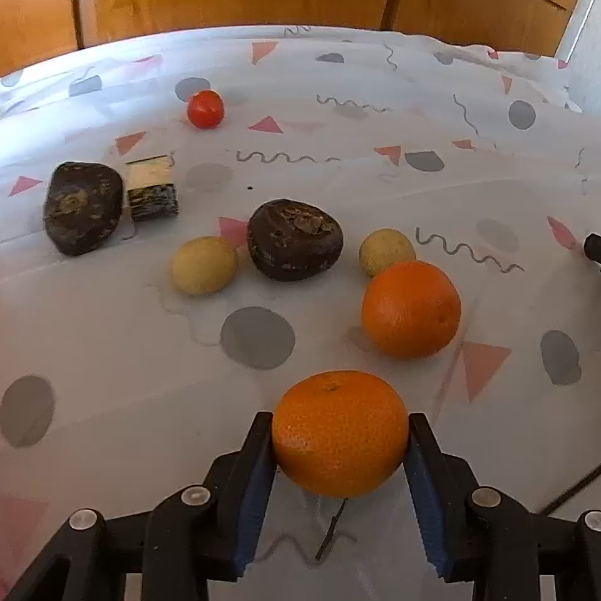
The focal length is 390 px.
Prompt: From the camera, which is not to the right of the other, the orange at (340, 434) or the red tomato at (206, 109)?
Response: the red tomato

Prompt: If the orange at (340, 434) is ranked as more distant from the camera than the small striped block at (151, 188), is that ranking correct or wrong?
Response: wrong

Prompt: After rotating the image a quarter turn to the left, would the orange at (340, 434) sit above or below the red tomato at (206, 109)?
Response: above

Prompt: Assuming they are the same real size, which would fill more of this camera's frame, the orange at (340, 434) or the small striped block at (151, 188)?
Response: the orange

